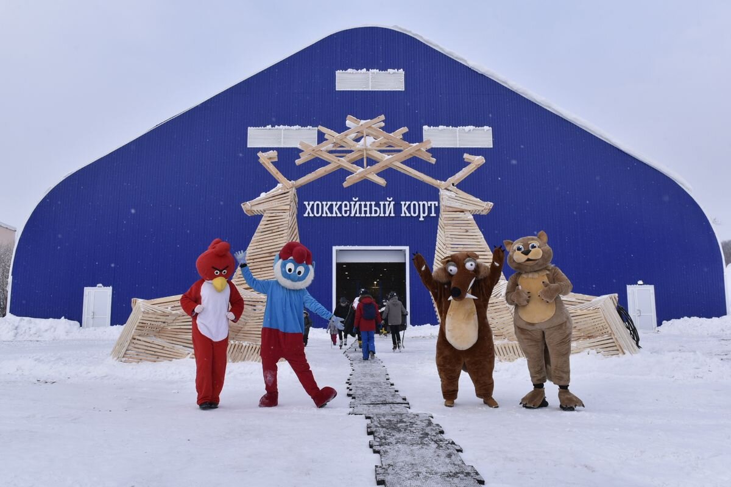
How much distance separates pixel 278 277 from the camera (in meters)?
5.06

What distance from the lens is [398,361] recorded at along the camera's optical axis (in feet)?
28.5

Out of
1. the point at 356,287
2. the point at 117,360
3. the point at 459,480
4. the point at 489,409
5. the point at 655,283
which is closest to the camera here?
the point at 459,480

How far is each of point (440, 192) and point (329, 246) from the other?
8.61 meters

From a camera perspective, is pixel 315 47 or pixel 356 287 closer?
pixel 315 47

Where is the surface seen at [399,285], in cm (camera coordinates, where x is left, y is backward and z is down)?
(-151, -2275, 190)

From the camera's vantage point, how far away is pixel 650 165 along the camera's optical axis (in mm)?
16266

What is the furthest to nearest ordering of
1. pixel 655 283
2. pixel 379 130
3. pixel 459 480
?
pixel 655 283, pixel 379 130, pixel 459 480

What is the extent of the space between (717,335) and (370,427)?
13.7 metres

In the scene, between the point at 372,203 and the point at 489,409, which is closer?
the point at 489,409

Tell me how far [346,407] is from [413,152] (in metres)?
4.86

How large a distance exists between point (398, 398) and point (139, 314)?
3.98m

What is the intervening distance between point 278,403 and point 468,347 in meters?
1.90

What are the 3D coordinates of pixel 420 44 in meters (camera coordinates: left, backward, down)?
(-1.88, -17.33, -6.78)

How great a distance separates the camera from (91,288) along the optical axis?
634 inches

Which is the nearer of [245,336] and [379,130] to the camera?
[245,336]

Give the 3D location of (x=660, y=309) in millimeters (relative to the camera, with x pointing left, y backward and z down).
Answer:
(-9374, -16172, 2104)

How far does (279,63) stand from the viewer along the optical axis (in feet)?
56.1

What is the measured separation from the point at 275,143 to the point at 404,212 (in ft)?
15.7

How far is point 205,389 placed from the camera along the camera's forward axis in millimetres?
4539

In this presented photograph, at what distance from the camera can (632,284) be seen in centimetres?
1620

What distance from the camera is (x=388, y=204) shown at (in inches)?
655

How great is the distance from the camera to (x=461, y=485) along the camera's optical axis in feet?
7.95
